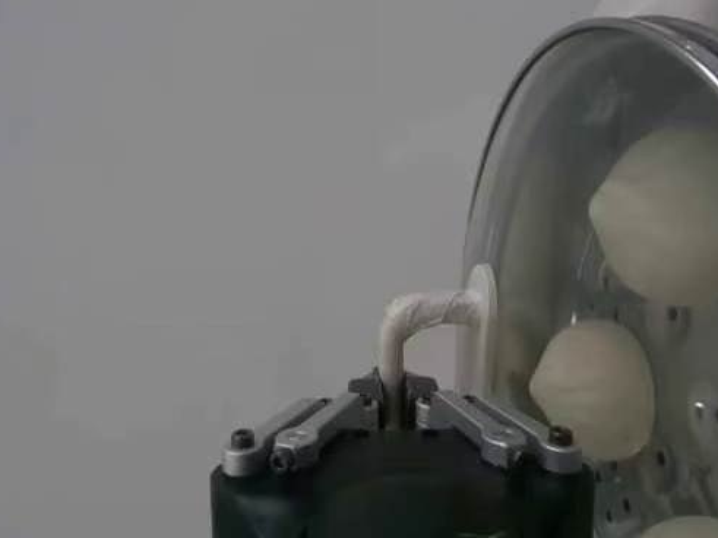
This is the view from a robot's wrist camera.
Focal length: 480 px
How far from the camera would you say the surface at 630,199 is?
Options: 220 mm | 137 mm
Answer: 220 mm
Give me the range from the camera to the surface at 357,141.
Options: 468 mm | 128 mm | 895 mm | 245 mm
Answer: 468 mm
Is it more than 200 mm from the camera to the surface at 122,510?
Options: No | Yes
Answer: Yes
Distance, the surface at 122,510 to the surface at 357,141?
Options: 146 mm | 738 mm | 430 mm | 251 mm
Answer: 430 mm
